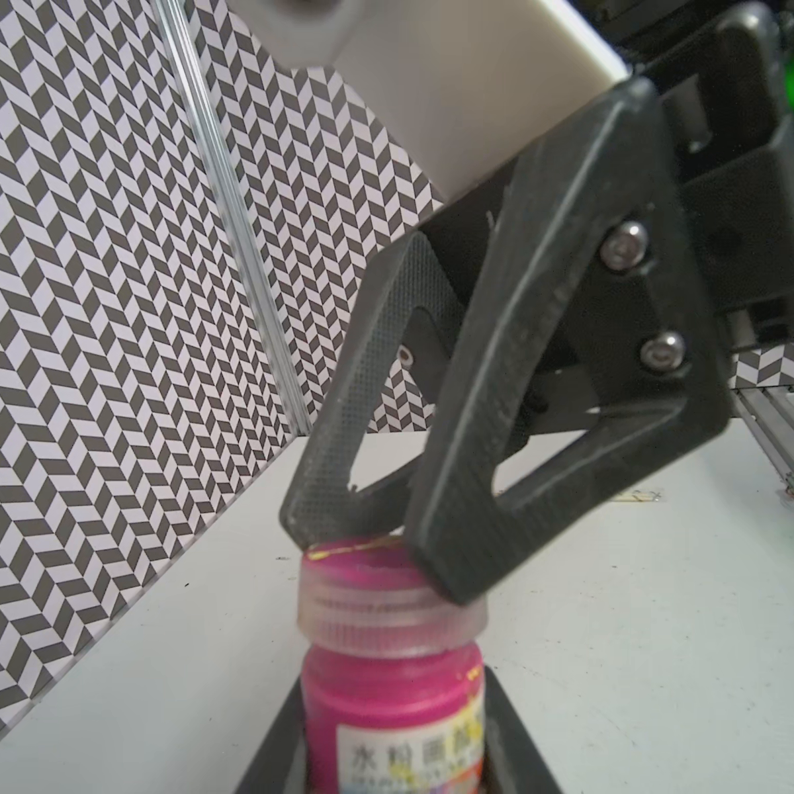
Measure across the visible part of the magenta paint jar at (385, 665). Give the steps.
Physical size ≈ 3.0 cm
Endpoints: (303, 665), (483, 665)
Apparent size = 483 − 303 = 180 px
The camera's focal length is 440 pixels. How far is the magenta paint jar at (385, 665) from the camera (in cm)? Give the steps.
Depth = focal length × physical size ÷ apparent size = 440 × 3.0 ÷ 180 = 7.3 cm
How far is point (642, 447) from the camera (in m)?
0.09
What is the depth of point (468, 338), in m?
0.07
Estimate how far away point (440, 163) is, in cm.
11.3
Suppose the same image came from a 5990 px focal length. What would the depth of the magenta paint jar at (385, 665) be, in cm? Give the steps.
Depth = focal length × physical size ÷ apparent size = 5990 × 3.0 ÷ 180 = 99.8 cm
